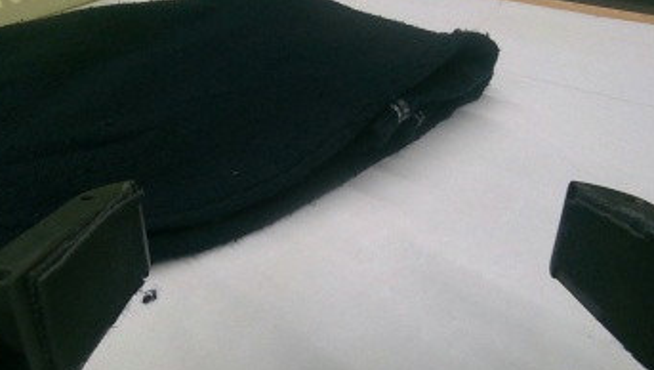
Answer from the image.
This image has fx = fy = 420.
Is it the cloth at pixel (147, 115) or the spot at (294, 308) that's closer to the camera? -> spot at (294, 308)
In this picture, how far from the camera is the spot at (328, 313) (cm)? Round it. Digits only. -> 14
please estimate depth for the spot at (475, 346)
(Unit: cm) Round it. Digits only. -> 13
